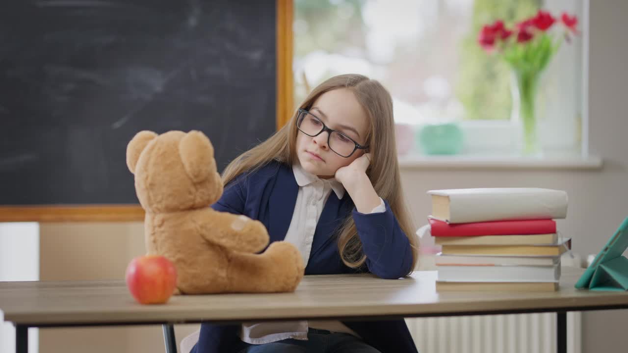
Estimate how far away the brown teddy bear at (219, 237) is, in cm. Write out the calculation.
Edge pixels: (140, 131), (270, 292)
Physical size ≈ 33.3 cm
Apparent size = √((270 - 140)² + (292 - 131)²) = 207 px
Focal length ≈ 1310 px
Distance from the camera = focal length × physical size / apparent size = 1310 × 33.3 / 207 = 210.7 cm
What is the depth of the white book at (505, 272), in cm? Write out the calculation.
Edge pixels: (437, 273), (560, 273)
Physical size ≈ 20.7 cm
Apparent size = 560 - 437 = 123 px
Distance from the camera = focal length × physical size / apparent size = 1310 × 20.7 / 123 = 220.5 cm
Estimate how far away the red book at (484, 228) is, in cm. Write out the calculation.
Edge pixels: (430, 228), (556, 228)
Physical size ≈ 21.4 cm
Apparent size = 556 - 430 = 126 px
Distance from the camera = focal length × physical size / apparent size = 1310 × 21.4 / 126 = 222.5 cm
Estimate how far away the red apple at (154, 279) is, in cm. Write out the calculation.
Edge pixels: (126, 279), (176, 279)
Physical size ≈ 7.9 cm
Apparent size = 176 - 126 = 50 px
Distance from the camera = focal length × physical size / apparent size = 1310 × 7.9 / 50 = 207.0 cm
